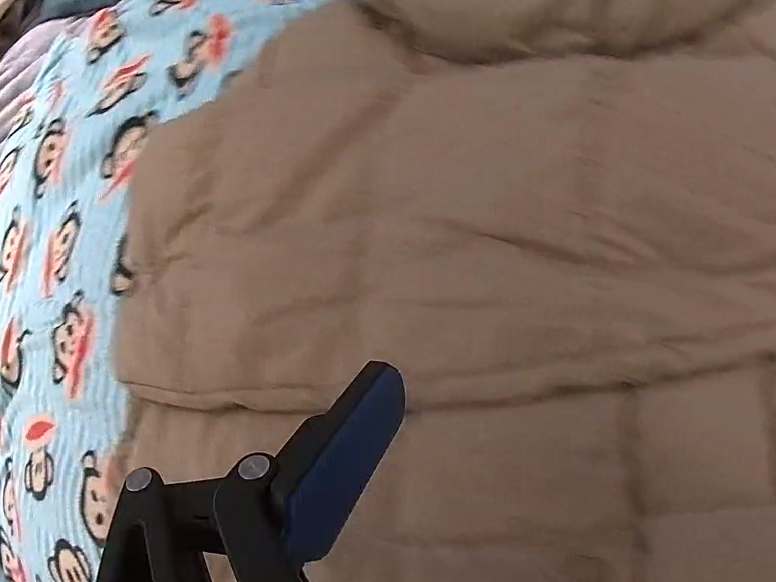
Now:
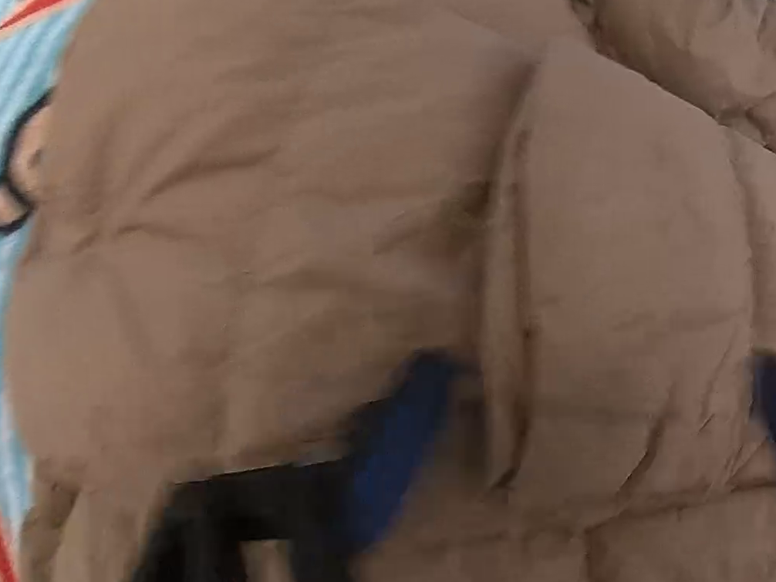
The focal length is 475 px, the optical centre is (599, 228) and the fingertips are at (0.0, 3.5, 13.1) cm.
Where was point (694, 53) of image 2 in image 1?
[461, 8]
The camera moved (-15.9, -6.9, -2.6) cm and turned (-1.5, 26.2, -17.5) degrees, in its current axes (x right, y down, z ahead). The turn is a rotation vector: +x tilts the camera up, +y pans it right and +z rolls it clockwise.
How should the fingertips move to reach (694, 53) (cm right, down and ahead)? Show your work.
In image 1: (461, 8)
Lens distortion: large, but it mostly cancels out here
With the camera's turn undone = (461, 8) rotated by (1.5, -26.2, 17.5) degrees = (274, -143)
Parallax in x = 274 − 694 = -420 px
Pixels from centre = 274 − 599 = -325 px
Depth = (focal length × move right − pixels from centre × move ahead) / parallax = (475 × (-15.9) − (-325) × (-2.6)) / (-420) = (-7552.5 − 845) / (-420) = -8397.5 / (-420) = 20.0 cm
Right of the camera ≈ 4.3 cm
Down from the camera ≈ -7.9 cm
Offset = (right, down, depth) − fingertips = (4.3, -7.9, 20.0) − (0.0, 3.5, 13.1) = (4.3, -11.4, 6.9) cm
Would the fingertips close on that exact spot? no
